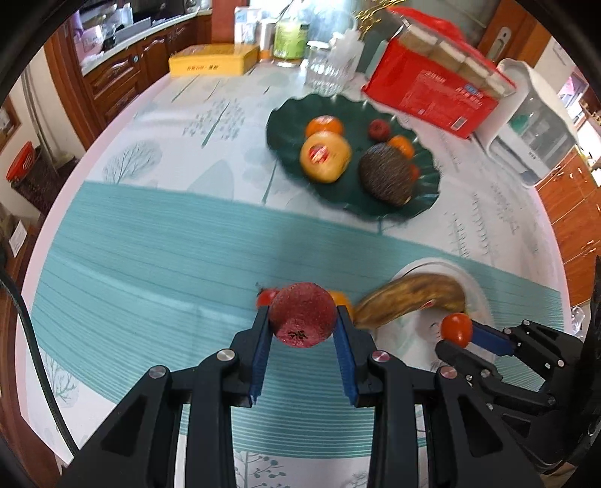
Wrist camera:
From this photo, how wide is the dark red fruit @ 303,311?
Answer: 3.2cm
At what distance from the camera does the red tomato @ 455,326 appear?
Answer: 13.9cm
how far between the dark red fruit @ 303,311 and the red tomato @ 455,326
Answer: 12.5cm
